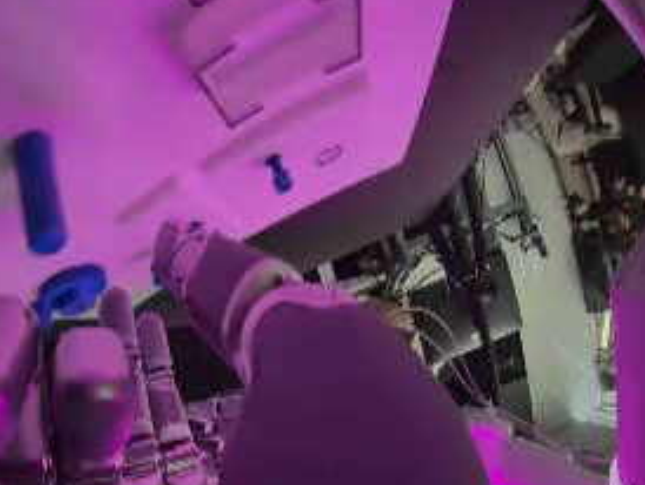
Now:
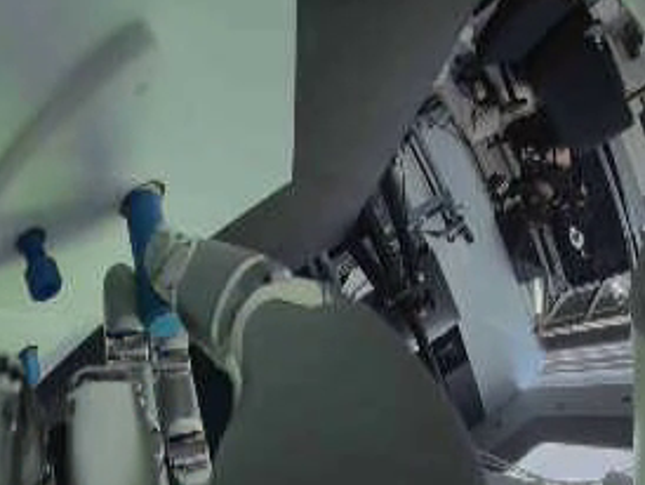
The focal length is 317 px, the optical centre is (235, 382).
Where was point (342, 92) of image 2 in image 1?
[444, 115]
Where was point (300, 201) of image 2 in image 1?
[401, 181]
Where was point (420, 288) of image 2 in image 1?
[486, 277]
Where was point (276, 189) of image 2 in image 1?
[386, 167]
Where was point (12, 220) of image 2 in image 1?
[273, 145]
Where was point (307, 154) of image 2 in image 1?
[415, 148]
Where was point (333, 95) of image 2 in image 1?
[438, 116]
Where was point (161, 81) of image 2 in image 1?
[361, 99]
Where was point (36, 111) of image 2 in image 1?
[313, 99]
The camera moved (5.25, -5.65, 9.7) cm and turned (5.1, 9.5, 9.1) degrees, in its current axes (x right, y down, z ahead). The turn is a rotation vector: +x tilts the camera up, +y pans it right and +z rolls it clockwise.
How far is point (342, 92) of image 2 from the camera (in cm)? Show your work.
Same point in image 1: (444, 115)
Lens distortion: too large to triangulate
Depth by eye: about 14.3 cm
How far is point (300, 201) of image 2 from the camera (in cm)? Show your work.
Same point in image 1: (401, 181)
Lens distortion: too large to triangulate
Depth by eye: about 26.7 cm
